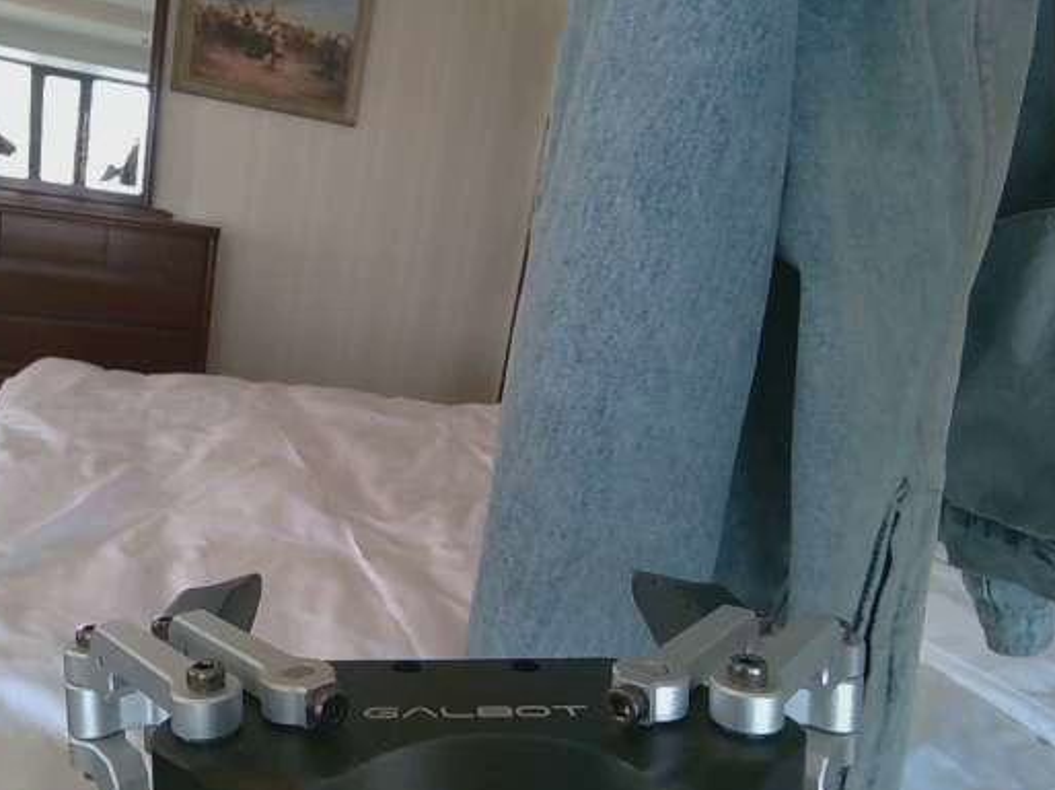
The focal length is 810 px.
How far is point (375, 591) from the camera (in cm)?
87.6
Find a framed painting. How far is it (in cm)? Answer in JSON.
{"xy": [278, 29], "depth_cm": 335.2}
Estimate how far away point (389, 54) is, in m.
3.547
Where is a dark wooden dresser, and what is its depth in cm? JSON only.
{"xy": [33, 291], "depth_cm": 293.0}
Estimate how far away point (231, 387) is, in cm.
165.3
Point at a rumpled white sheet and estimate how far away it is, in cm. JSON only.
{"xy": [200, 498], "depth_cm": 105.9}
